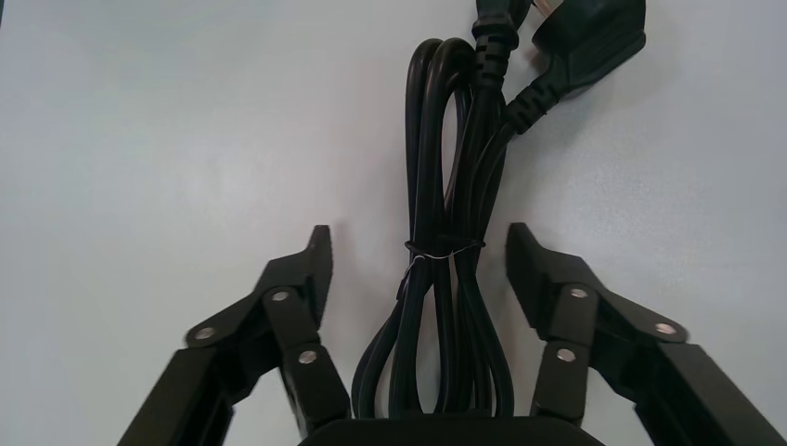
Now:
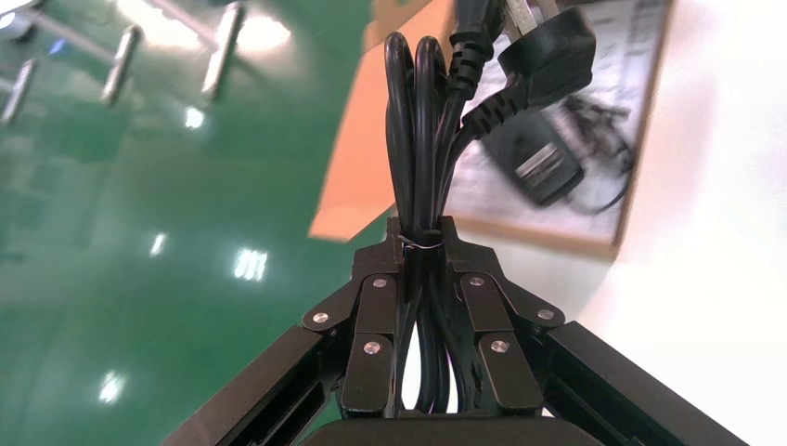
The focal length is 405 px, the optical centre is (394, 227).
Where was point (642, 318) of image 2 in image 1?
out of view
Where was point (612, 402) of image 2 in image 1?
on the gripper
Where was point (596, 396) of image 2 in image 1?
on the gripper
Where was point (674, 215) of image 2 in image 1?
out of view
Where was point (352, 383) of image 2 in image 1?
on the gripper
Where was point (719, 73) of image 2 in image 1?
out of view
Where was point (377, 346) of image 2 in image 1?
on the gripper
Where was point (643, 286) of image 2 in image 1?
out of view
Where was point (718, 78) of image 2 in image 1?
out of view
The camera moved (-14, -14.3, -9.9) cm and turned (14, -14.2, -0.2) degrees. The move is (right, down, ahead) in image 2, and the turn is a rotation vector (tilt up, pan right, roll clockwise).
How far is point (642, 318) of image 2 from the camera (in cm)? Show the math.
Same point in image 1: out of view, so can't triangulate
Estimated depth ≈ 30.7 cm
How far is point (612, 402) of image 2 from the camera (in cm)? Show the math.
Same point in image 1: it moves with the camera, so can't triangulate
Estimated depth ≈ 8.6 cm
